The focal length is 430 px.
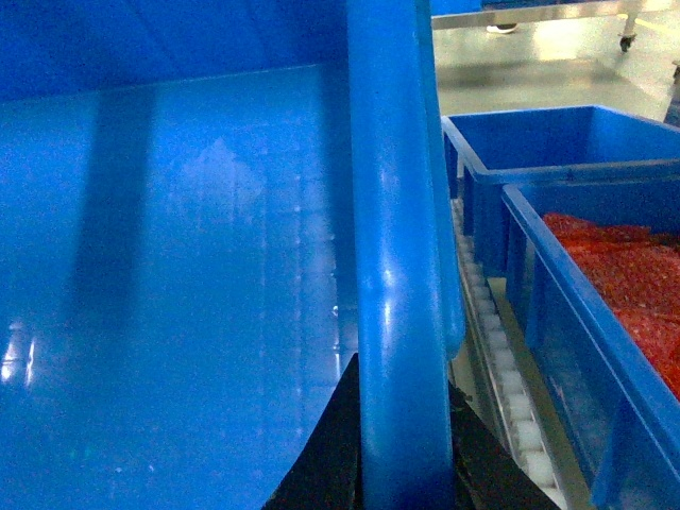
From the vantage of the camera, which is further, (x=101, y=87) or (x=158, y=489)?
(x=101, y=87)

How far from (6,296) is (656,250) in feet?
2.05

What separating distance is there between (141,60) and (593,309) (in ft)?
1.18

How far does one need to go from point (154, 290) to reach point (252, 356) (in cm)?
7.6

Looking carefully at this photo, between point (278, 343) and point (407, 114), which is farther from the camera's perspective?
point (278, 343)

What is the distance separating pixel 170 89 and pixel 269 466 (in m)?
0.25

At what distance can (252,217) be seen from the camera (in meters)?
0.26

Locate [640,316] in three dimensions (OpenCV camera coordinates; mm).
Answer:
(285, 51, 413)

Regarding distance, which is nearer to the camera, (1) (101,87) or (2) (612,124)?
(1) (101,87)

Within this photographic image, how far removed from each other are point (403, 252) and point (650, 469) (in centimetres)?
27.9

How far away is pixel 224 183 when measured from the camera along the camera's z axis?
0.887 feet

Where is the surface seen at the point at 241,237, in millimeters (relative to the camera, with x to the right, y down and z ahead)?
(-65, -16, 261)

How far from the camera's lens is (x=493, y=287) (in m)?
0.62

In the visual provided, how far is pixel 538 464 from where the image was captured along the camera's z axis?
414 mm

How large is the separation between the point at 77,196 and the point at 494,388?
449 mm

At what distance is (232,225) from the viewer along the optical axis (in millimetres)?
264

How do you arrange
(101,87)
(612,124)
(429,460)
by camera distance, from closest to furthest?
(429,460) < (101,87) < (612,124)

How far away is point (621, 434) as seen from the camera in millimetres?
287

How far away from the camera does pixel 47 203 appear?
28.6 centimetres

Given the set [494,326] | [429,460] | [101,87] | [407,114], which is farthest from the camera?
[494,326]

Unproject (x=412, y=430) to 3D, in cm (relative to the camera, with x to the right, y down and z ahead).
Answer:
(1.0, 2.7, 6.9)

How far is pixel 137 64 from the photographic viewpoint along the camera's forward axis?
28.3 cm

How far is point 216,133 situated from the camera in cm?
27.9
